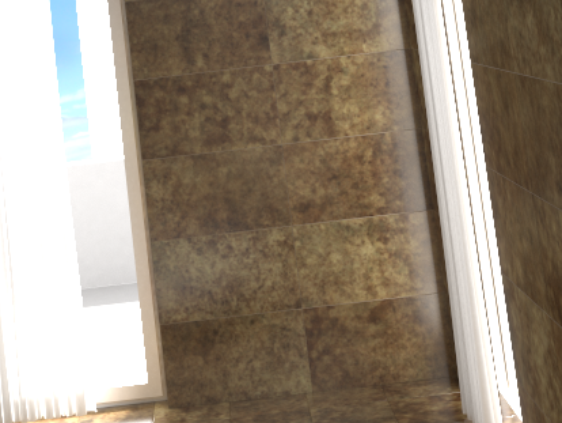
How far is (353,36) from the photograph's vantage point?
17.7ft

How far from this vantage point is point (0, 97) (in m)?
5.31

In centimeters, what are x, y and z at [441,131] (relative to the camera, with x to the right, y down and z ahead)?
(63, -31, 475)

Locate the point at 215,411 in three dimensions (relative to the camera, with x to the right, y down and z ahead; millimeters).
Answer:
(-295, 821, 5537)

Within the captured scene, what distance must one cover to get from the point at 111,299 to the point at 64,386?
7.35ft

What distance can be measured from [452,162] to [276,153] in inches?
42.2

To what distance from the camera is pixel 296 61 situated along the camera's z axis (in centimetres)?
540

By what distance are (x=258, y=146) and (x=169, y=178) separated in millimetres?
429

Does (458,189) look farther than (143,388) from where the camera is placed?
No

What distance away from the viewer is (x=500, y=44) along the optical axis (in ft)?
12.4

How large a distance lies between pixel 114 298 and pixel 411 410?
9.62 feet

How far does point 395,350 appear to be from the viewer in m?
5.64

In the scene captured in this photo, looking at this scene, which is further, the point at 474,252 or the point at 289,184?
the point at 289,184

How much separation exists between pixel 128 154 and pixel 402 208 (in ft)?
4.13

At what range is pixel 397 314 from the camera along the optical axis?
5.62 meters

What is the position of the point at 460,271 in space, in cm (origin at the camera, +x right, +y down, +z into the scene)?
(68, 21, 483)

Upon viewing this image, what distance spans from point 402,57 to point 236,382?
63.0 inches

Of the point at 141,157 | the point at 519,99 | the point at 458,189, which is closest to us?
the point at 519,99

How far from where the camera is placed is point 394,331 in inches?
222

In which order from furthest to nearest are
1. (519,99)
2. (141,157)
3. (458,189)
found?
1. (141,157)
2. (458,189)
3. (519,99)

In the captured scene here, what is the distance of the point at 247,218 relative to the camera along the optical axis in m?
5.51

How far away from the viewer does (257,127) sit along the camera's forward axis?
5.44m
